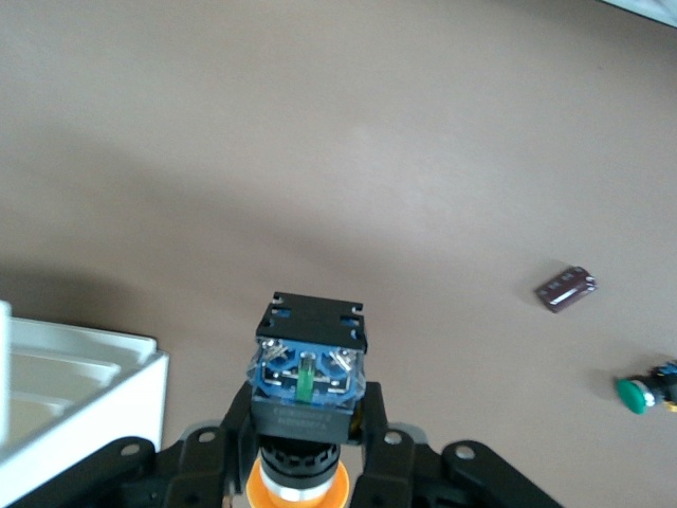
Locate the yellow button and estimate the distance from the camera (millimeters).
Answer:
(309, 372), 129 millimeters

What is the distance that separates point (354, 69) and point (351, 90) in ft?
0.073

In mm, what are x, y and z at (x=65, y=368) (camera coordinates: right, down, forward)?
(-311, 127, 456)

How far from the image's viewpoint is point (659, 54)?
414mm

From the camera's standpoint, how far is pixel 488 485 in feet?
0.314

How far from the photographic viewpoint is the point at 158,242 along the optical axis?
1.593 ft

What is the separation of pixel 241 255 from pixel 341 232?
120 millimetres

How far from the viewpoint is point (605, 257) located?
445mm

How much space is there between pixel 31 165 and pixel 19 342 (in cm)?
21.4

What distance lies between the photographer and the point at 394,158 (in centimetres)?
45.0

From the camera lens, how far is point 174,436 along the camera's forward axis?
0.518 metres

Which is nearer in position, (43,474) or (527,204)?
(43,474)

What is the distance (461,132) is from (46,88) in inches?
18.81

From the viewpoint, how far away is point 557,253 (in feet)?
1.473

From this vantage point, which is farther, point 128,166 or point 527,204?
point 128,166

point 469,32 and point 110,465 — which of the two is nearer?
point 110,465

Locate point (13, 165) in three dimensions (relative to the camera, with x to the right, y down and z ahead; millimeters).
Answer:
(-394, -108, 487)

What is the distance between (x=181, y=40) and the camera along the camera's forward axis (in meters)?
0.452
